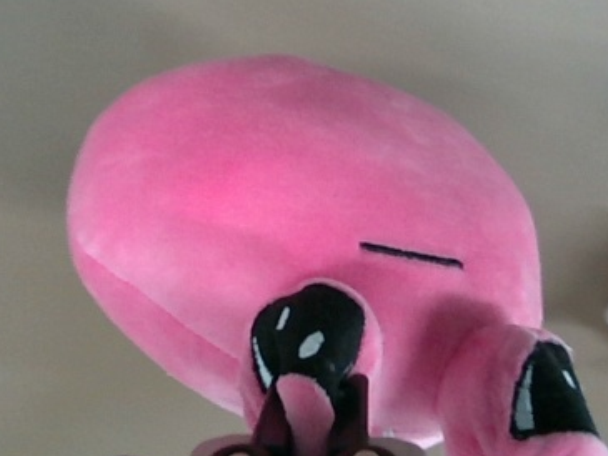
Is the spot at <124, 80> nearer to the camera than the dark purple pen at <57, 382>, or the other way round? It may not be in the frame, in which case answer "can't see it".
can't see it
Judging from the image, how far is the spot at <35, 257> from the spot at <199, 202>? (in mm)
345 mm
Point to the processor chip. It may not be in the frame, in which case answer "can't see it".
can't see it
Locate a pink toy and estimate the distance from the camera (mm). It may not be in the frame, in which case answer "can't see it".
<305, 217>, 187 mm
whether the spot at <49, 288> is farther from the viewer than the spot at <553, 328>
No
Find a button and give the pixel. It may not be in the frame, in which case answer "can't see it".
can't see it
